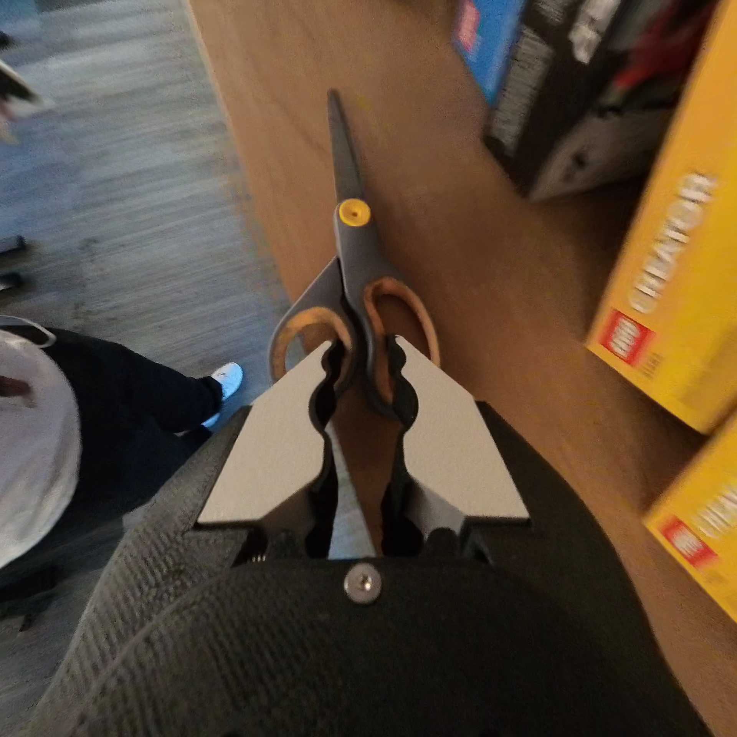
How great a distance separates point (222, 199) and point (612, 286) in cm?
189.2

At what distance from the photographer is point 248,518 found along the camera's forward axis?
0.064 meters

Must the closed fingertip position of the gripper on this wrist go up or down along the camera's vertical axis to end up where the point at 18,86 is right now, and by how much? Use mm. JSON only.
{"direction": "up", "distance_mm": 139}

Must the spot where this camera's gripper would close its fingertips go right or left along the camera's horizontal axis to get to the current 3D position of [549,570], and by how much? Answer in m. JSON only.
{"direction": "right", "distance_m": 0.034}

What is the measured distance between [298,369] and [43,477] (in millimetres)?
458

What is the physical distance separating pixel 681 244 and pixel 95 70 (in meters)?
2.944

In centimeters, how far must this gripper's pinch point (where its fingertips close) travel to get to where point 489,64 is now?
19.8

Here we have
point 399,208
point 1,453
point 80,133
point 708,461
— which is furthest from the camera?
point 80,133

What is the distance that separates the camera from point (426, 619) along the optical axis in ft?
0.152

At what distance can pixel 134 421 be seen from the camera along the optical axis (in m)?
0.571

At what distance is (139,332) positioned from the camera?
4.590 ft

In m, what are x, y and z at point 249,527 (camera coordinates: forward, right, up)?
(0.062, -0.024, -0.032)

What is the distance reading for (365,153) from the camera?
0.193 m

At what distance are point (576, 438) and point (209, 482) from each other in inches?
6.20

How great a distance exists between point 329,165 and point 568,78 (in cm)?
12.3

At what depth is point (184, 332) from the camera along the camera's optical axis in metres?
1.405

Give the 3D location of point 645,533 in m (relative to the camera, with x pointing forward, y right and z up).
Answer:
(0.138, 0.123, -0.073)

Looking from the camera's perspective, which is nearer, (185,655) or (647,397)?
(185,655)

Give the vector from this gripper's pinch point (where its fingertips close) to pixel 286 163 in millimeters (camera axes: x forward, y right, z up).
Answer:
(35, -48, 112)

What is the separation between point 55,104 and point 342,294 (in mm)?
2754

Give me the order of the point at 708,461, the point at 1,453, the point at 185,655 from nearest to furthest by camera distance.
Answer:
the point at 185,655 < the point at 708,461 < the point at 1,453

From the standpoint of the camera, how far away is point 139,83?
1.789 m

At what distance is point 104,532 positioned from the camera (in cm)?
114.0

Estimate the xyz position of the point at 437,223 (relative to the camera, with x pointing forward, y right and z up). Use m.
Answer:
(0.181, 0.040, 0.085)

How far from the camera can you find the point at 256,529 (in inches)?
2.46

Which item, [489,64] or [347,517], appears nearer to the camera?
[489,64]

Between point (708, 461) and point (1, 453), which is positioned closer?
point (708, 461)
